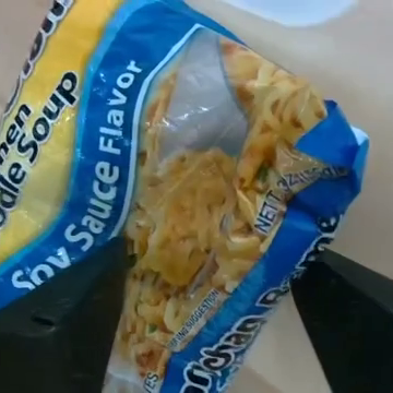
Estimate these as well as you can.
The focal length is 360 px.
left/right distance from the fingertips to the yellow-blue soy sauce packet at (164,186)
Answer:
Estimate: 0.015 m to the left.
